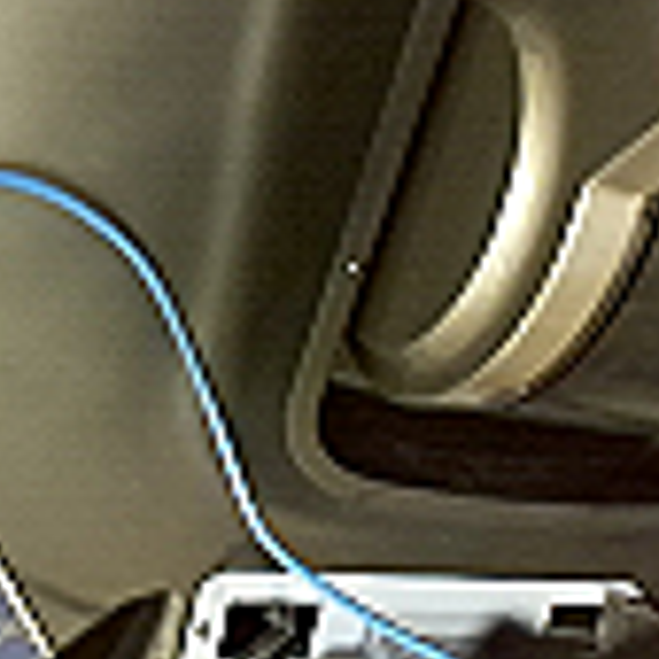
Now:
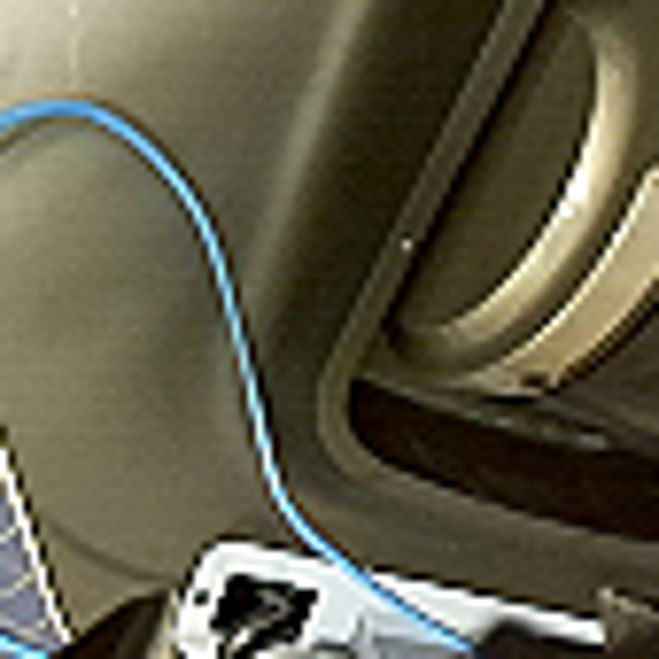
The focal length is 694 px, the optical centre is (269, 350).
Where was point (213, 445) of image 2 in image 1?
[191, 485]
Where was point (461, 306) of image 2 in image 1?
[416, 329]
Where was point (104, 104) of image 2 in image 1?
[17, 167]
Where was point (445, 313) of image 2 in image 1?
[404, 336]
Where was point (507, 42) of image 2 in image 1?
[427, 46]
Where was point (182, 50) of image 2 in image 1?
[89, 95]
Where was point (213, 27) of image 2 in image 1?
[118, 65]
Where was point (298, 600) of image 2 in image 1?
[302, 617]
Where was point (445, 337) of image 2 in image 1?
[408, 359]
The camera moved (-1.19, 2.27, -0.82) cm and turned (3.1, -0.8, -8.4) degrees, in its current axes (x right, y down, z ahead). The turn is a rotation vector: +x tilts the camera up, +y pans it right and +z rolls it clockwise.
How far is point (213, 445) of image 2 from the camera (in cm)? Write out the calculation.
Match in image 1: (191, 485)
Lens distortion: small
Without the rotation = (191, 485) rotated by (-3.1, 0.8, 8.4) degrees = (178, 512)
Parallax in y = 512 - 445 = 67 px
Pixels from centre = 512 - 350 = 162 px
Depth = (focal length × move down - pixels from centre × move ahead) / parallax = (694 × 2.27 - 162 × (-0.82)) / 67 = (1575.38 - (-132.84)) / 67 = 1708.22 / 67 = 25.5 cm
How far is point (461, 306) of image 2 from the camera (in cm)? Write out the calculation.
Match in image 1: (416, 329)
Lens distortion: small
Without the rotation = (416, 329) rotated by (-3.1, 0.8, 8.4) degrees = (425, 389)
Parallax in y = 389 - 306 = 83 px
Pixels from centre = 389 - 350 = 39 px
Depth = (focal length × move down - pixels from centre × move ahead) / parallax = (694 × 2.27 - 39 × (-0.82)) / 83 = (1575.38 - (-31.98)) / 83 = 1607.36 / 83 = 19.4 cm
